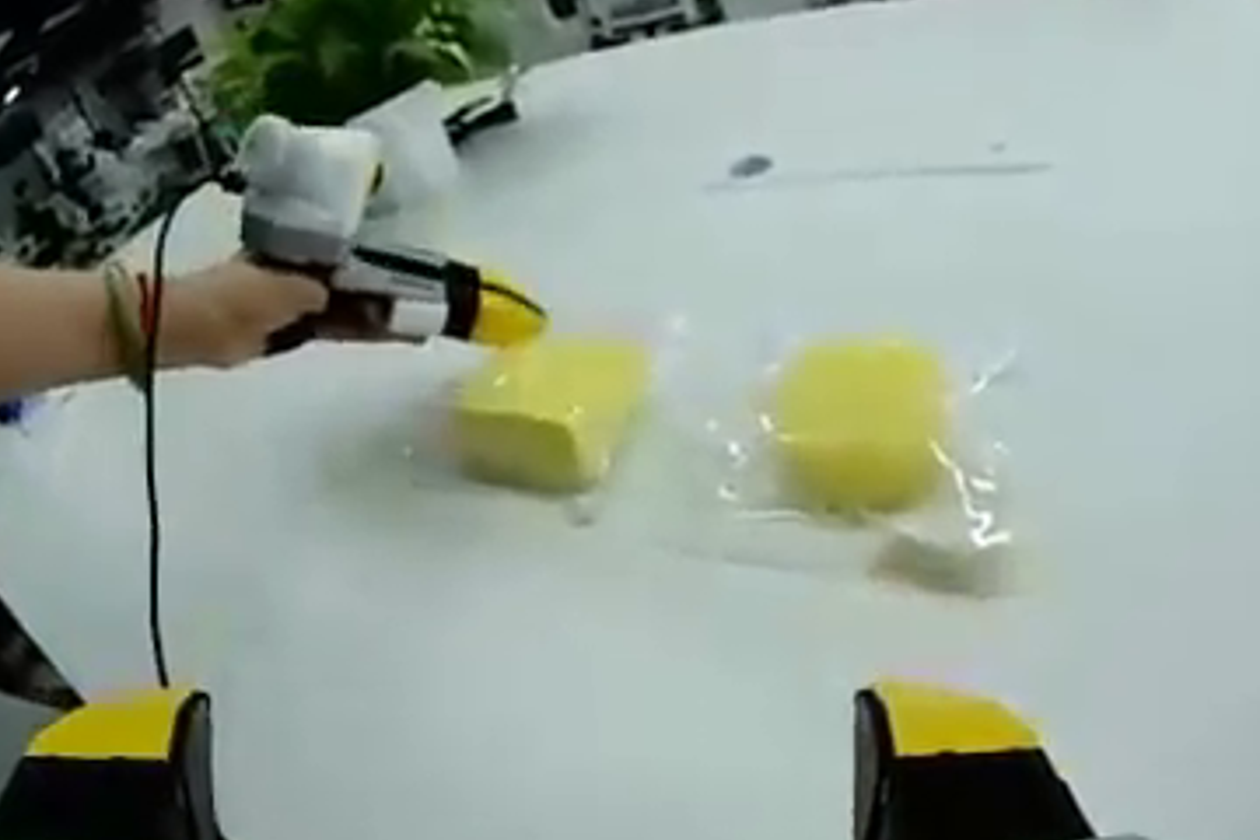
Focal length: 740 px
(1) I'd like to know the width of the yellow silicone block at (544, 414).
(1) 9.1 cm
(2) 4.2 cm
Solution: (1) 9.1 cm
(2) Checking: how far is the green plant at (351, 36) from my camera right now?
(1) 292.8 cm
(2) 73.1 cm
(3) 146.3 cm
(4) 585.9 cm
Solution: (2) 73.1 cm
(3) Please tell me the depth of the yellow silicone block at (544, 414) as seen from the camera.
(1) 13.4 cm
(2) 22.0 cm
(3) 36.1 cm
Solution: (3) 36.1 cm
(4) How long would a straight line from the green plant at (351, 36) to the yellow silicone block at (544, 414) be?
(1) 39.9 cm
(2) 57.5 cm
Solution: (2) 57.5 cm
